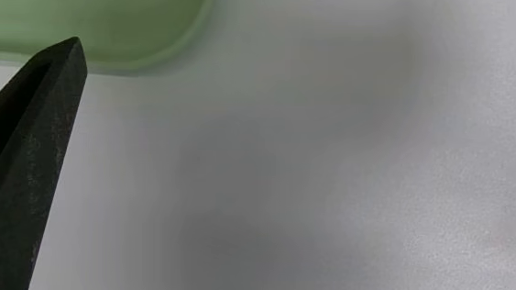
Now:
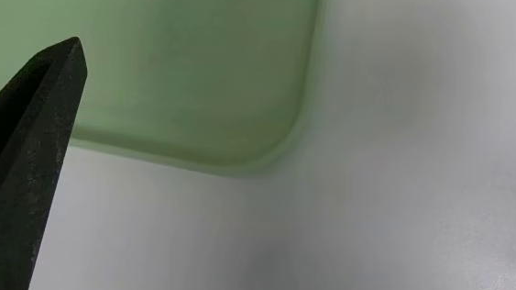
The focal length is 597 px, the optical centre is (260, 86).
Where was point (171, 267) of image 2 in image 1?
[90, 181]
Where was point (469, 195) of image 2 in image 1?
[398, 68]
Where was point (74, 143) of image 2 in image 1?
out of view
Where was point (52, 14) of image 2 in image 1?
out of view
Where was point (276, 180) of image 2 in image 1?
[192, 74]
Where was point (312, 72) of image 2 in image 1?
out of view
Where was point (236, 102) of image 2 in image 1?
out of view
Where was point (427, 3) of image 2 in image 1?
out of view
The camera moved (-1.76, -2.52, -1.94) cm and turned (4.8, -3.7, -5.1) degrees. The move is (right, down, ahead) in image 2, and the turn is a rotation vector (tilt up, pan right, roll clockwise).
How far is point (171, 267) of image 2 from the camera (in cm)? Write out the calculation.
Same point in image 1: (90, 181)
Lens distortion: small
Corrected for the turn = (90, 181) rotated by (-4.8, 3.7, 5.1) degrees = (119, 217)
Disparity in x = 119 - 171 = -52 px
Pixels from centre = 119 - 260 = -141 px
Depth = (focal length * move right - pixels from centre * move ahead) / disparity = (597 * (-1.76) - (-141) * (-1.94)) / (-52) = (-1050.72 - 273.54) / (-52) = -1324.26 / (-52) = 25.5 cm
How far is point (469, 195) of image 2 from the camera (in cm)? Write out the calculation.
Same point in image 1: (398, 68)
Lens distortion: small
Corrected for the turn = (398, 68) rotated by (-4.8, 3.7, 5.1) degrees = (438, 132)
Disparity in y = 132 - 195 = -63 px
Pixels from centre = 132 - 86 = 46 px
Depth = (focal length * move down - pixels from centre * move ahead) / disparity = (597 * (-2.52) - 46 * (-1.94)) / (-63) = (-1504.44 - (-89.24)) / (-63) = -1415.2 / (-63) = 22.5 cm
